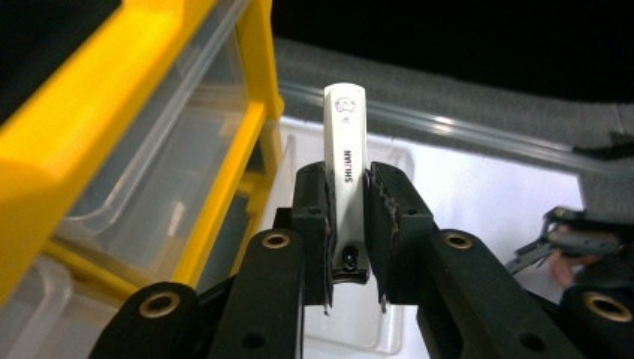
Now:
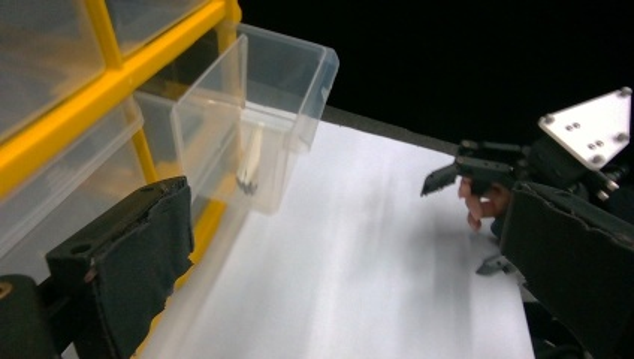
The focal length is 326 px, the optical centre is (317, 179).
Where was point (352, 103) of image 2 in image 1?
[388, 54]
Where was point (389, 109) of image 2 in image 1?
[431, 58]
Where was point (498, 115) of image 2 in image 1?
[564, 54]
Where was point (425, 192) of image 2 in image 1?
[512, 271]
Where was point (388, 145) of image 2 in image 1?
[449, 161]
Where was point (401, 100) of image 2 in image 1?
[446, 47]
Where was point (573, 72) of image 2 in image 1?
out of view
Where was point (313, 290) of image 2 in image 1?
out of view
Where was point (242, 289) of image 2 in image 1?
out of view
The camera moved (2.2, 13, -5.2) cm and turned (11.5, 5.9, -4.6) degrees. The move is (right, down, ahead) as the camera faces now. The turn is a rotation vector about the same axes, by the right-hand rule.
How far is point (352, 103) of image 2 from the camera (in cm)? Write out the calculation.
In image 1: (388, 54)
Lens distortion: small
With the camera's turn undone = (388, 54) rotated by (-11.5, -5.9, 4.6) degrees = (357, 130)
Shift in y = 130 − 103 = 27 px
Pixels from centre = 130 − 179 = -49 px
Depth = (focal length × move down − pixels from centre × move ahead) / shift = (326 × 13 − (-49) × (-5.2)) / 27 = (4238 − 254.8) / 27 = 3983.2 / 27 = 147.5 cm
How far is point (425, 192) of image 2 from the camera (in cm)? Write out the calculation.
In image 1: (512, 271)
Lens distortion: small
With the camera's turn undone = (512, 271) rotated by (-11.5, -5.9, 4.6) degrees = (472, 354)
Shift in y = 354 − 192 = 162 px
Pixels from centre = 354 − 179 = 175 px
Depth = (focal length × move down − pixels from centre × move ahead) / shift = (326 × 13 − 175 × (-5.2)) / 162 = (4238 − (-910)) / 162 = 5148 / 162 = 31.8 cm
